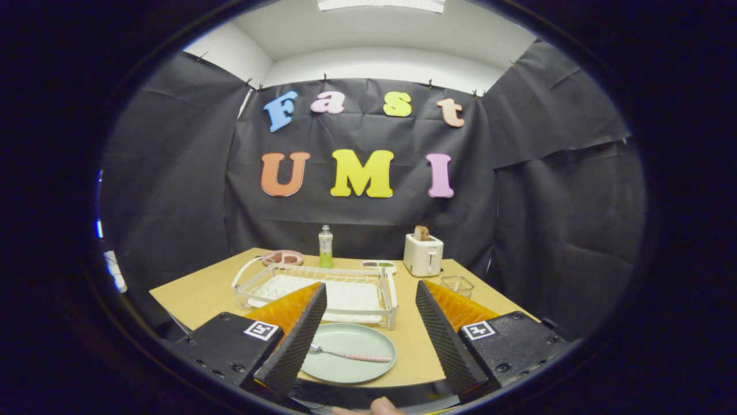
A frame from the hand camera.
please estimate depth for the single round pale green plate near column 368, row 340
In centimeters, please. Somewhere near 29.2 centimeters.
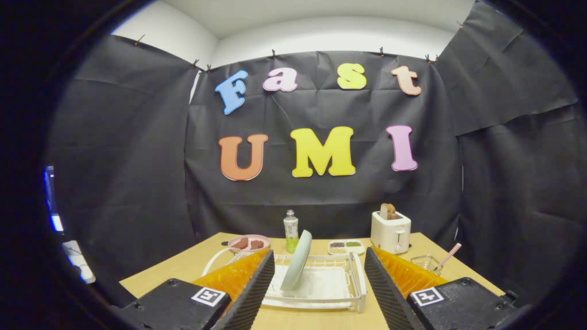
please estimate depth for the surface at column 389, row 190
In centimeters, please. Somewhere near 92.8 centimeters.
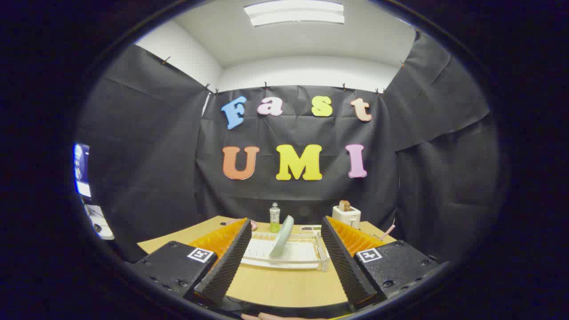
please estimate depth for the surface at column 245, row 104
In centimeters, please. Somewhere near 118.6 centimeters.
